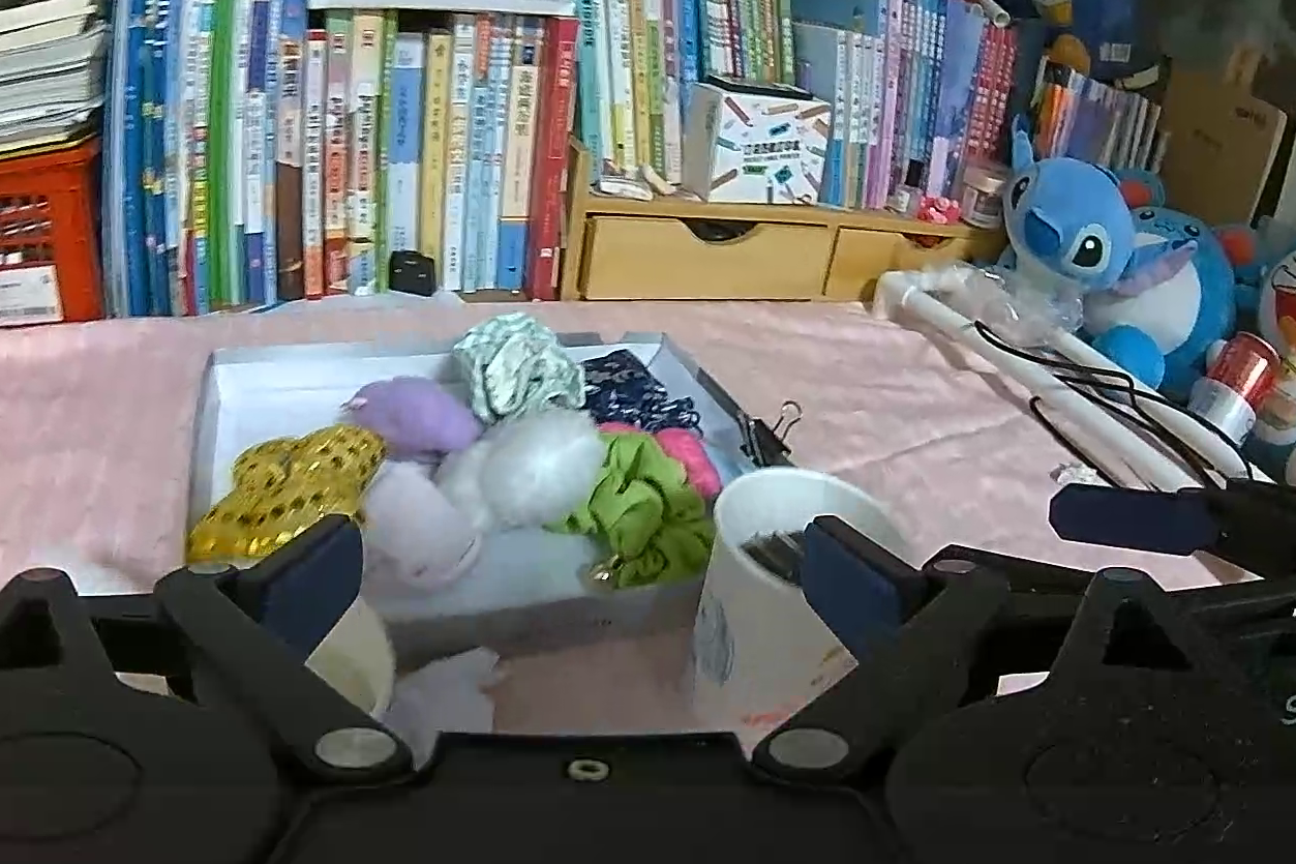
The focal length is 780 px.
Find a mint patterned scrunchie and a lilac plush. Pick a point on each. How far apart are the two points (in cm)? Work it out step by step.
Mint patterned scrunchie: pixel (515, 364), depth ≈ 37.1 cm
Lilac plush: pixel (417, 411), depth ≈ 35.4 cm
Offset in the image plane ≈ 4.9 cm
Depth offset = 37.1 − 35.4 = 1.7 cm
Total distance = √(offset in the image plane² + depth offset²) = √(4.9² + 1.7²) = 5.2 cm
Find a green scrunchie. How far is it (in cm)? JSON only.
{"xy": [644, 504], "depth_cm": 33.4}
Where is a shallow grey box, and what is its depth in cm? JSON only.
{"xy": [303, 385], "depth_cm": 44.0}
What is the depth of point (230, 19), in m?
0.466
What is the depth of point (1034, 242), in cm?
63.2
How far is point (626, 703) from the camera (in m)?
0.279
